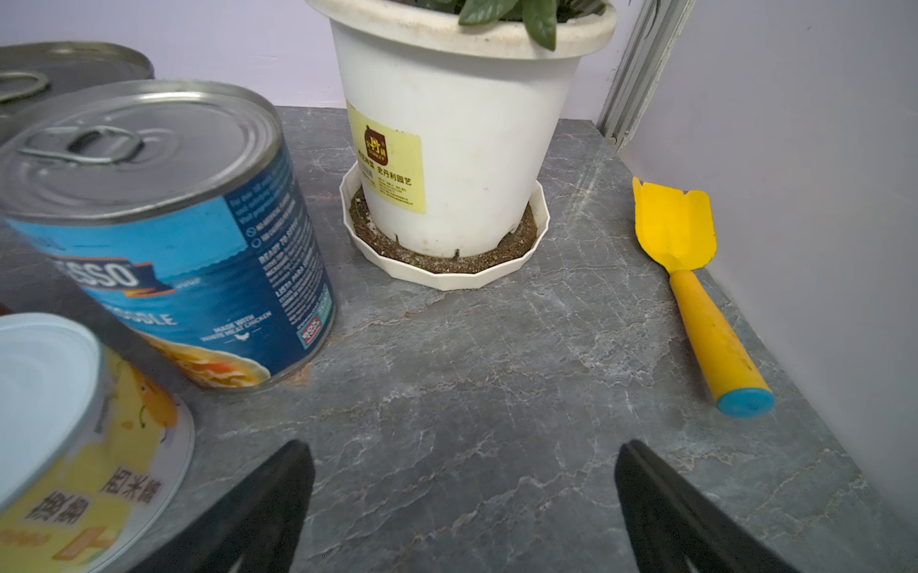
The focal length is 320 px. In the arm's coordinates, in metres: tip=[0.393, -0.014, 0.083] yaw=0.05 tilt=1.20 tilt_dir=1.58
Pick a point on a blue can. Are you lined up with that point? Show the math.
Blue can: pixel (197, 258)
Spot straight below the gripper: (447, 506)
Gap right in the picture ~ -0.093 m
Gap up in the picture ~ 0.051 m
Picture right, in the arm's axes = (cos(yaw), sin(yaw)) = (cos(0.05), sin(0.05)) = (0.999, 0.050)
Picture up, in the arm's axes = (-sin(yaw), cos(yaw)) = (-0.050, 0.999)
Move = gap right * picture right + gap up * picture up = -0.093 * (0.999, 0.050) + 0.051 * (-0.050, 0.999) = (-0.095, 0.046) m
Goal = tip + move = (0.393, -0.014) + (-0.095, 0.046) = (0.298, 0.032) m
Distance to move = sqrt((-0.095)**2 + 0.046**2) = 0.106 m
Lined up (within 0.02 m)? 0.106 >= 0.02, so no
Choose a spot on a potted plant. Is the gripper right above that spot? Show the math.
Potted plant: pixel (448, 148)
Spot straight below the gripper: (447, 506)
Gap right in the picture ~ -0.010 m
Gap up in the picture ~ 0.135 m
Picture right, in the arm's axes = (cos(yaw), sin(yaw)) = (cos(0.05), sin(0.05)) = (0.999, 0.050)
Picture up, in the arm's axes = (-sin(yaw), cos(yaw)) = (-0.050, 0.999)
Move = gap right * picture right + gap up * picture up = -0.010 * (0.999, 0.050) + 0.135 * (-0.050, 0.999) = (-0.017, 0.134) m
Goal = tip + move = (0.393, -0.014) + (-0.017, 0.134) = (0.376, 0.120) m
Distance to move = sqrt((-0.017)**2 + 0.134**2) = 0.135 m
Lined up (within 0.02 m)? 0.135 >= 0.02, so no
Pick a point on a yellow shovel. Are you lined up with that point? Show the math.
Yellow shovel: pixel (696, 298)
Spot straight below the gripper: (447, 506)
Gap right in the picture ~ 0.164 m
Gap up in the picture ~ 0.113 m
Picture right, in the arm's axes = (cos(yaw), sin(yaw)) = (cos(0.05), sin(0.05)) = (0.999, 0.050)
Picture up, in the arm's axes = (-sin(yaw), cos(yaw)) = (-0.050, 0.999)
Move = gap right * picture right + gap up * picture up = 0.164 * (0.999, 0.050) + 0.113 * (-0.050, 0.999) = (0.158, 0.121) m
Goal = tip + move = (0.393, -0.014) + (0.158, 0.121) = (0.551, 0.107) m
Distance to move = sqrt(0.158**2 + 0.121**2) = 0.199 m
Lined up (within 0.02 m)? 0.199 >= 0.02, so no
